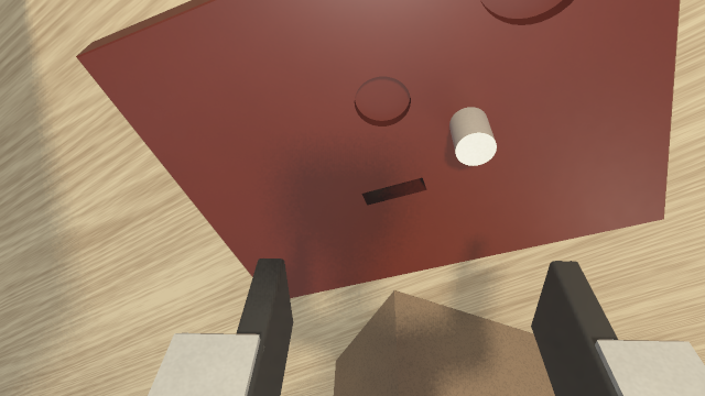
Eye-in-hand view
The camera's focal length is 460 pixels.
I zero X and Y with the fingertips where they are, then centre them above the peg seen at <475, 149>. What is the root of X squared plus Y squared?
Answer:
2 cm
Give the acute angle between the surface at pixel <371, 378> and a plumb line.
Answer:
0 deg
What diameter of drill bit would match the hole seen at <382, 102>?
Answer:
2 cm
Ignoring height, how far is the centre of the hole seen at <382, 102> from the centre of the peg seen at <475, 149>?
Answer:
3 cm
